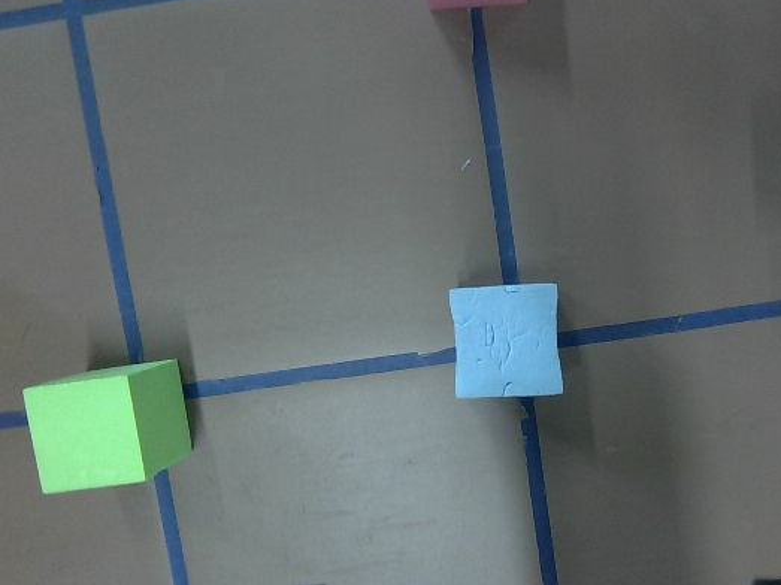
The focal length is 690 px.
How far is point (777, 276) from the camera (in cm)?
42.6
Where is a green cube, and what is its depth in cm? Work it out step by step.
Location: (111, 427)
Edge pixels: (99, 371), (118, 484)
Size in the image = sqrt((118 - 99)^2 + (484 - 371)^2) = 115 px
Real size ≈ 6.6 cm
Distance = focal length * real size / size in the image = 690 * 6.6 / 115 = 39.6 cm
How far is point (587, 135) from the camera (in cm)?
41.9
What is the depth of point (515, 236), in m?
0.427
